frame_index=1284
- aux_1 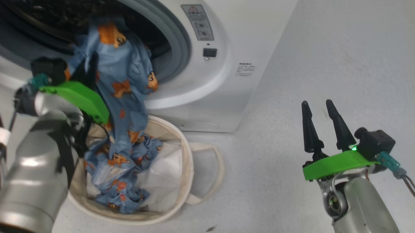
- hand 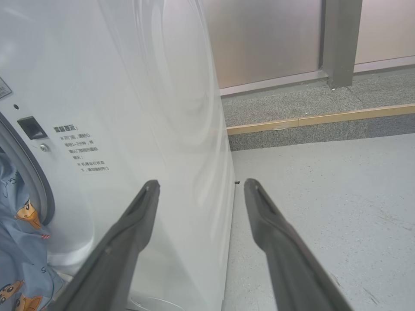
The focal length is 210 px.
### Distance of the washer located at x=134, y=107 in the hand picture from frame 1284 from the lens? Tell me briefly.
About 19.6 centimetres from the camera.

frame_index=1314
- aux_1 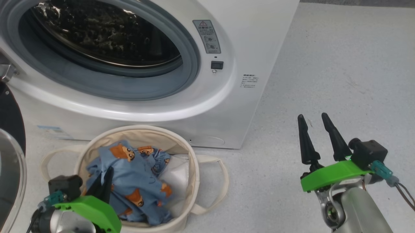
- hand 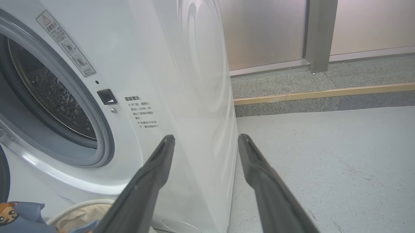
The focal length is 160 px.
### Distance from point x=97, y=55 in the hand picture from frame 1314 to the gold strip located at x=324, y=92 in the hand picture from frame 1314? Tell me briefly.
Roughly 93.1 centimetres.

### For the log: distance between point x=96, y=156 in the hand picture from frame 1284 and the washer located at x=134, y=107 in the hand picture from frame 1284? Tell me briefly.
approx 5.5 centimetres

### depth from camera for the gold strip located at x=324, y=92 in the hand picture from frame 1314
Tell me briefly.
Close to 77.8 centimetres.

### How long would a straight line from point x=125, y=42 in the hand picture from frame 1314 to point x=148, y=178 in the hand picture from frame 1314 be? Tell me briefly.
Close to 14.4 centimetres.

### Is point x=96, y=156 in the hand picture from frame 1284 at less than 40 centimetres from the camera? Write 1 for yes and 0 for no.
1

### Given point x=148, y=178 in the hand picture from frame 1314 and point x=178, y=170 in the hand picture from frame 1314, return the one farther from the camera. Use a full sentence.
Point x=178, y=170 in the hand picture from frame 1314 sits farther back.

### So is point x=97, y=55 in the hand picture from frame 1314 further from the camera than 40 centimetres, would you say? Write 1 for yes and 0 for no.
0

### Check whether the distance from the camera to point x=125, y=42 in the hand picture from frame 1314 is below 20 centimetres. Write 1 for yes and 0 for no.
1

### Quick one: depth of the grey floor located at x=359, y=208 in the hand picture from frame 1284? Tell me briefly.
59.7 centimetres or so.

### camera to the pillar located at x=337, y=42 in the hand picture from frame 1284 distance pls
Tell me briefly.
86.4 centimetres, roughly.

